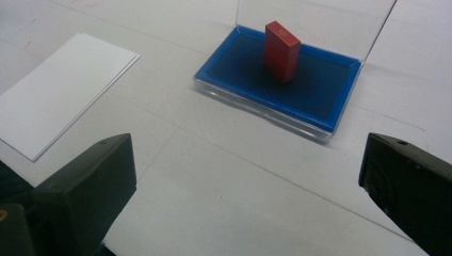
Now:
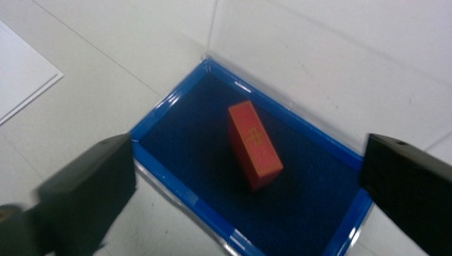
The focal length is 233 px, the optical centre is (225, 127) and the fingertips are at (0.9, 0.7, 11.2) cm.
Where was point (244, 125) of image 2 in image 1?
[276, 29]
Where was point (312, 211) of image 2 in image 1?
[322, 87]
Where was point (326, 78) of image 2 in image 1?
[314, 29]
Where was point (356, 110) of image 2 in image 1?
[337, 42]
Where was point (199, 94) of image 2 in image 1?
[237, 44]
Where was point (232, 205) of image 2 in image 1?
[275, 92]
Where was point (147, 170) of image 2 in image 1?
[218, 85]
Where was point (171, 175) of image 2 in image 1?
[234, 85]
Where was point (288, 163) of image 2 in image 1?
[301, 69]
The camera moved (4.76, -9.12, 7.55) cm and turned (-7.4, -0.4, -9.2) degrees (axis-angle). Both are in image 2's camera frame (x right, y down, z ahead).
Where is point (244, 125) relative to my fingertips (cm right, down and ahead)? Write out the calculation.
Match in image 1: (276, 29)
Lens distortion: small
With the camera's turn undone = (276, 29) rotated by (7.4, 0.4, 9.2) degrees = (300, 2)
Shift in y = 2 - 125 = -123 px
Pixels from centre = 2 - 127 = -125 px
Depth = (focal length * move down - pixels from centre * move ahead) / shift = (233 * (-9.12) - (-125) * 7.55) / (-123) = (-2124.96 - (-943.75)) / (-123) = -1181.21 / (-123) = 9.6 cm
Right of the camera = (x - centre x) * depth / focal length = (244 - 225) * 9.6 / 233 = 0.8 cm
Down from the camera = (y - centre y) * depth / focal length = (125 - 127) * 9.6 / 233 = -0.1 cm
Offset = (right, down, depth) - fingertips = (0.8, -0.1, 9.6) - (0.9, 0.7, 11.2) = (-0.1, -0.8, -1.6) cm
Would closing now pinch that exact spot? maybe
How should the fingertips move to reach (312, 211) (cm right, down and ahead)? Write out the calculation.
Match in image 1: (322, 87)
Lens distortion: small
With the camera's turn undone = (322, 87) rotated by (7.4, 0.4, 9.2) degrees = (334, 72)
Shift in y = 72 - 211 = -139 px
Pixels from centre = 72 - 127 = -55 px
Depth = (focal length * move down - pixels from centre * move ahead) / shift = (233 * (-9.12) - (-55) * 7.55) / (-139) = (-2124.96 - (-415.25)) / (-139) = -1709.71 / (-139) = 12.3 cm
Right of the camera = (x - centre x) * depth / focal length = (312 - 225) * 12.3 / 233 = 4.6 cm
Down from the camera = (y - centre y) * depth / focal length = (211 - 127) * 12.3 / 233 = 4.4 cm
Offset = (right, down, depth) - fingertips = (4.6, 4.4, 12.3) - (0.9, 0.7, 11.2) = (3.7, 3.7, 1.1) cm
Would closing now pinch that exact spot? no
